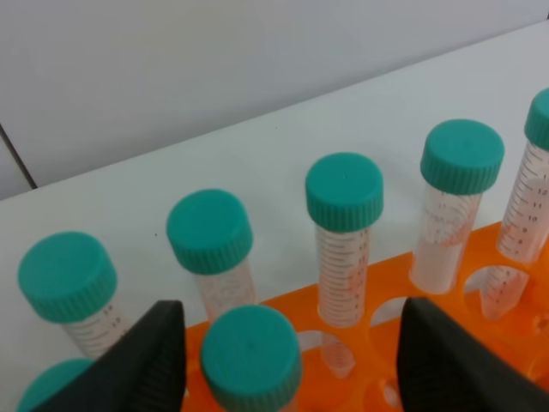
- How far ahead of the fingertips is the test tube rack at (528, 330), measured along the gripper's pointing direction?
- 4.0 centimetres.
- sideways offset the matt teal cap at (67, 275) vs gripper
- 4.6 centimetres to the left.
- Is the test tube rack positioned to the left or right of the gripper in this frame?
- Right.
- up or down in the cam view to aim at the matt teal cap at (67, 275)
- Up.
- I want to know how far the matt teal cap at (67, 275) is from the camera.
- 10.5 centimetres.
